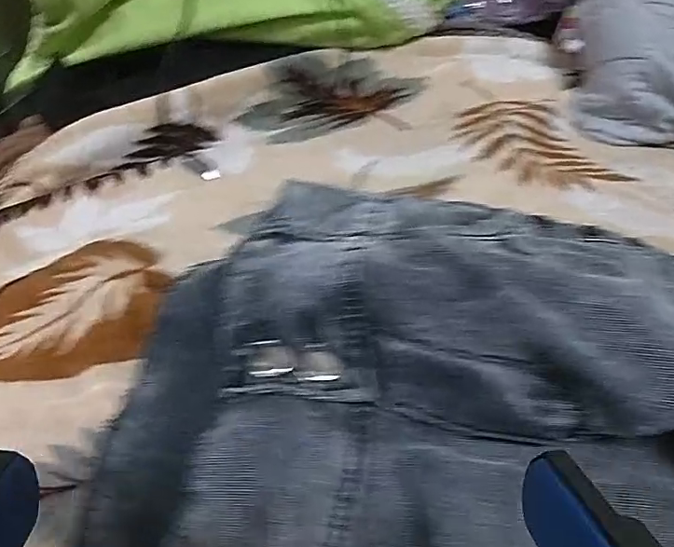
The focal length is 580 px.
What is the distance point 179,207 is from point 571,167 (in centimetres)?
30.1

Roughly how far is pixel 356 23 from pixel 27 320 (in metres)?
0.383

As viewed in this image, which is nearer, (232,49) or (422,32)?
(232,49)

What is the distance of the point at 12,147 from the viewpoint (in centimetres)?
44.2

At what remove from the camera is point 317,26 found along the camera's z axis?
48.5cm

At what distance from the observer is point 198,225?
369 mm

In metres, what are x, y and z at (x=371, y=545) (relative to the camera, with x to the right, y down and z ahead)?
(0.014, 0.093, 0.182)

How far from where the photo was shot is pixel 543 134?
0.455 metres

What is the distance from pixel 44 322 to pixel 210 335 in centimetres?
10.8

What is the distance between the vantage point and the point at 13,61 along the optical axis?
0.832 metres

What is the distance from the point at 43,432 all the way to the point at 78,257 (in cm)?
12.8

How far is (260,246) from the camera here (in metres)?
0.302

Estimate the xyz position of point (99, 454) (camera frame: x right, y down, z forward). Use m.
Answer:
(-0.104, 0.080, 0.228)

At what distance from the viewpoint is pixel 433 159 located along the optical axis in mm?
422

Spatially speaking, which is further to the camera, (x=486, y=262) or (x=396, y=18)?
(x=396, y=18)

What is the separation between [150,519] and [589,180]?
37.9 centimetres

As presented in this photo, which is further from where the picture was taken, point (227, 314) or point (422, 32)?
point (422, 32)

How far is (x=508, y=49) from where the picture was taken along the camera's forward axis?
552mm

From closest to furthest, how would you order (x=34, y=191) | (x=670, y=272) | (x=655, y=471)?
(x=655, y=471)
(x=670, y=272)
(x=34, y=191)

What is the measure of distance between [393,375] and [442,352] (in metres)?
0.022

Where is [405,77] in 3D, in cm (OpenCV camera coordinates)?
(6.7, -18.6, 52.2)

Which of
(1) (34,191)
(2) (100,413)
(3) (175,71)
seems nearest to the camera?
(2) (100,413)

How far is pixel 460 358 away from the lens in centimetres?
22.9
